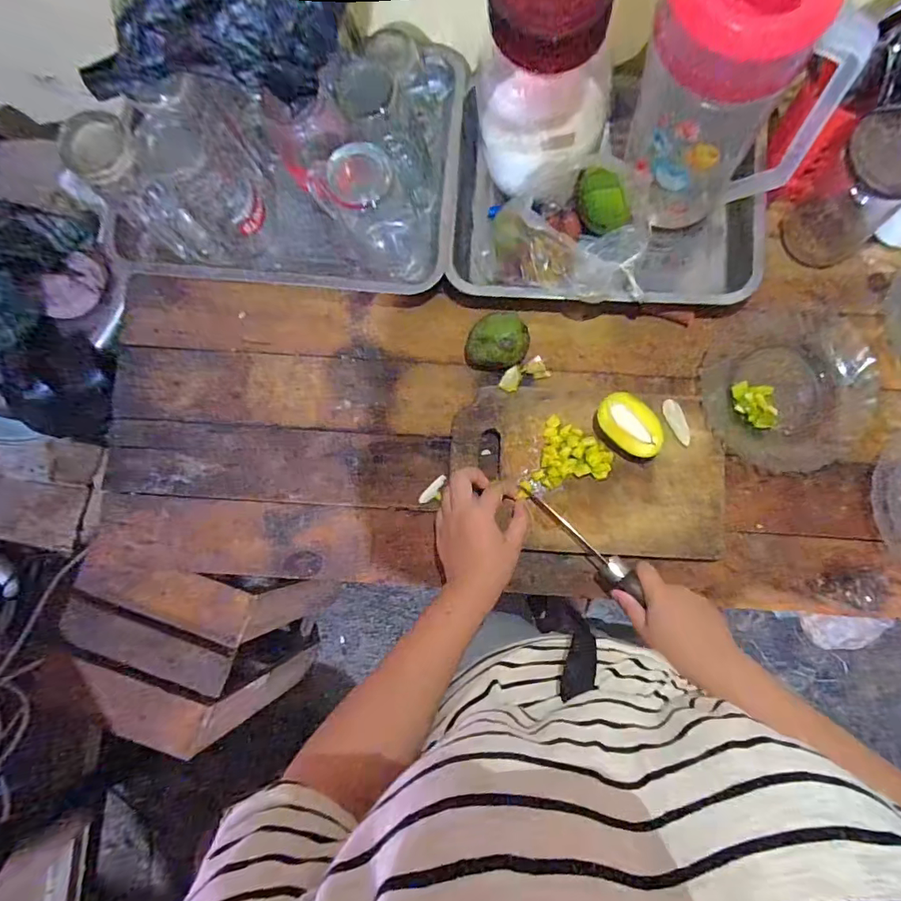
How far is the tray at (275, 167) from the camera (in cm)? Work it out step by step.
Edge pixels: (59, 131), (460, 167)
Actual span ≈ 42.7 cm
Span in the image = √((460 − 59)² + (167 − 131)²) = 403 px
Focal length ≈ 490 px
Distance from the camera = focal length × actual span / span in the image = 490 × 42.7 / 403 = 51.9 cm
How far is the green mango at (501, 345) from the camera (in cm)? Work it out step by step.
Edge pixels: (465, 341), (530, 341)
Actual span ≈ 7.1 cm
Span in the image = 530 − 465 = 65 px
Distance from the camera = focal length × actual span / span in the image = 490 × 7.1 / 65 = 53.5 cm
